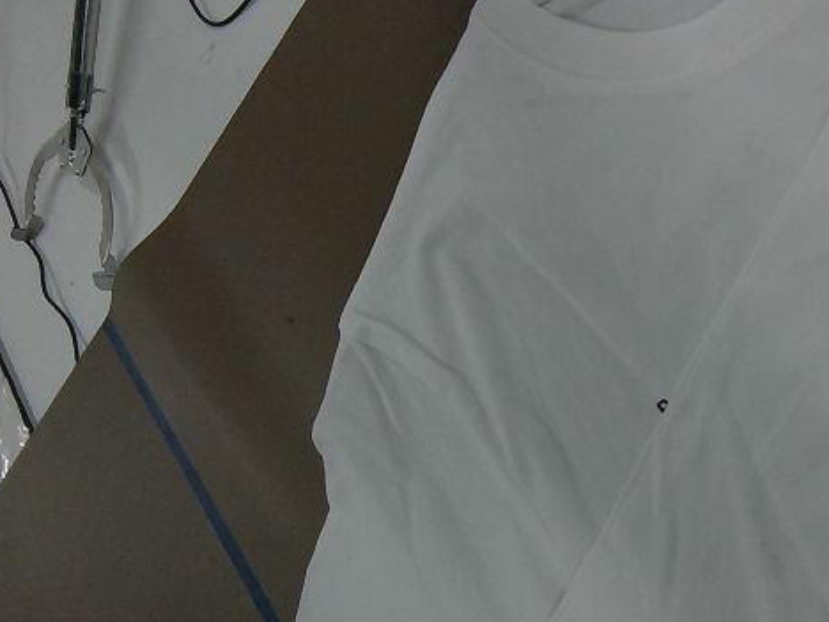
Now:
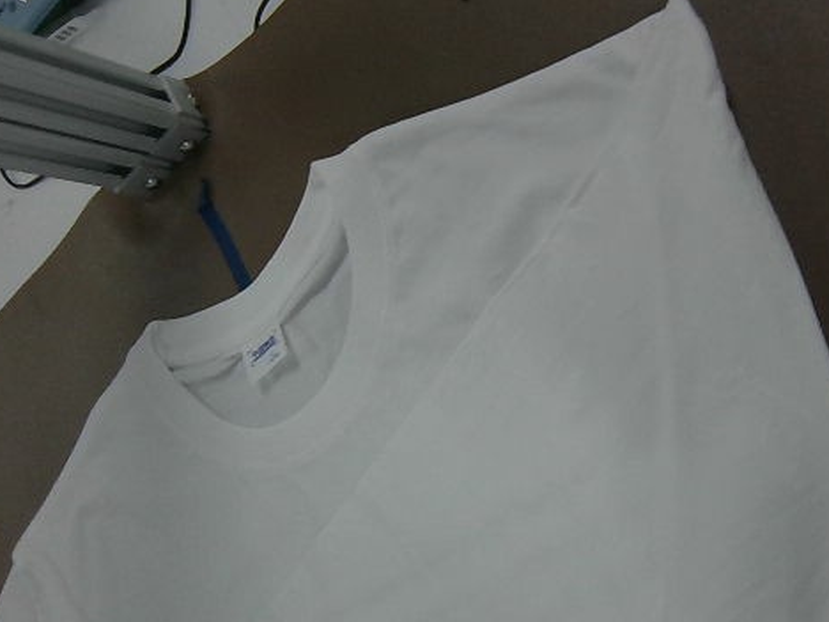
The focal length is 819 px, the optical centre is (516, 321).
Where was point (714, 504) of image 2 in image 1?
out of view
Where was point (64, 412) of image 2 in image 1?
[384, 131]
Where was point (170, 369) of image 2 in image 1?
[540, 4]
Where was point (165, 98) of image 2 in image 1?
out of view
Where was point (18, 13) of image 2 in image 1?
out of view
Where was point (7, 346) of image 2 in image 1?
[291, 90]
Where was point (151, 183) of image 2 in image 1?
out of view
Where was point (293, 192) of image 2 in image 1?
out of view
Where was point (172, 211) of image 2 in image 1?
out of view
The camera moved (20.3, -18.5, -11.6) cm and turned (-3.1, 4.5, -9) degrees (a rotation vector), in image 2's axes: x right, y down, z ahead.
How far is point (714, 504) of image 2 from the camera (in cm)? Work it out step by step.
Same point in image 1: out of view, so can't triangulate
Depth by eye ≈ 32.5 cm
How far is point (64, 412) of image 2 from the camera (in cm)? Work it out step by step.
Same point in image 1: (384, 131)
Lens distortion: small
Without the rotation = (384, 131) rotated by (3.1, -4.5, 9) degrees = (351, 57)
Shift in y = 57 - 412 = -355 px
Pixels from centre = 57 - 321 = -264 px
Depth = (focal length × move down - pixels from centre × move ahead) / shift = (819 × (-18.5) - (-264) × (-11.6)) / (-355) = (-15151.5 - 3062.4) / (-355) = -18213.9 / (-355) = 51.3 cm
